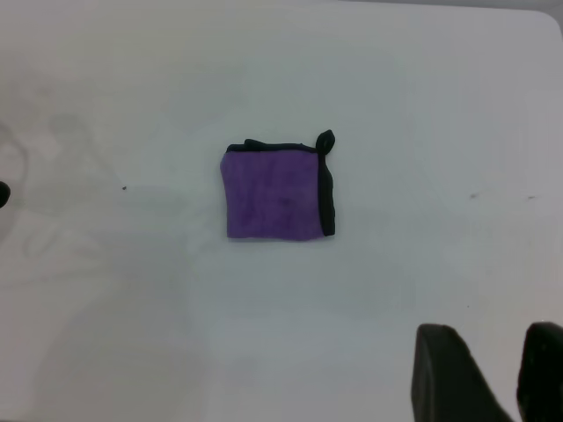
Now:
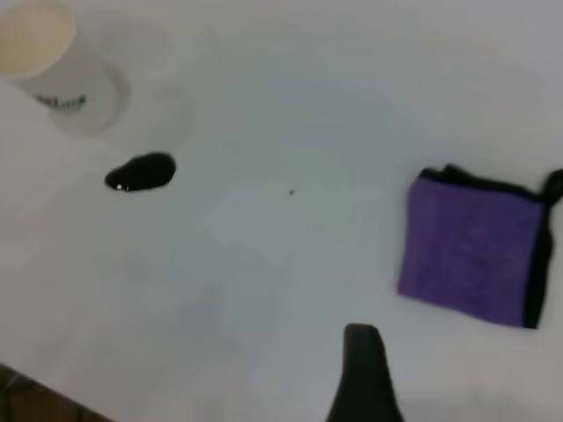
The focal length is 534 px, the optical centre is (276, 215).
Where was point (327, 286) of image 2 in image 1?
[170, 248]
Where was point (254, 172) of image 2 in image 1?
[87, 177]
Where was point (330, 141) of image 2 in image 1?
[149, 142]
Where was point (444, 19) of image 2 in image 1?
[219, 49]
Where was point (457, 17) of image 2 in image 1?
[228, 46]
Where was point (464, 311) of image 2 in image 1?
[281, 237]
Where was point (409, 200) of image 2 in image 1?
[222, 170]
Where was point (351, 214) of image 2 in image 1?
[178, 191]
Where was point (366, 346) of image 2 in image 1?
on the gripper
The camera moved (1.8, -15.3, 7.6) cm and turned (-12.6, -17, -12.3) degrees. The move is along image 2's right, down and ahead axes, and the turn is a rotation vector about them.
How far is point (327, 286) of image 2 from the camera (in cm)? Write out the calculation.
In image 1: (170, 248)
Lens distortion: small
Corrected for the turn = (170, 248) rotated by (12.6, 17, 12.3) degrees = (337, 124)
Parallax in y = 124 - 286 = -162 px
Pixels from centre = 124 - 215 = -91 px
Depth = (focal length · move down - pixels from centre · move ahead) / parallax = (534 · (-15.3) - (-91) · 7.6) / (-162) = (-8170.2 - (-691.6)) / (-162) = -7478.6 / (-162) = 46.2 cm
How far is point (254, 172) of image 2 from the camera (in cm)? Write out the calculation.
In image 1: (87, 177)
Lens distortion: small
Corrected for the turn = (87, 177) rotated by (12.6, 17, 12.3) degrees = (272, 38)
Parallax in y = 38 - 172 = -134 px
Pixels from centre = 38 - 215 = -177 px
Depth = (focal length · move down - pixels from centre · move ahead) / parallax = (534 · (-15.3) - (-177) · 7.6) / (-134) = (-8170.2 - (-1345.2)) / (-134) = -6825 / (-134) = 50.9 cm
